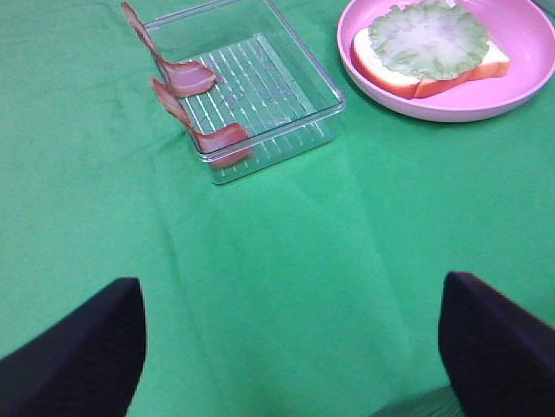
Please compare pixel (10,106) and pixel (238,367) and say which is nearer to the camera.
pixel (238,367)
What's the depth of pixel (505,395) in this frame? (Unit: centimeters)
9.1
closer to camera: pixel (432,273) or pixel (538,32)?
pixel (432,273)
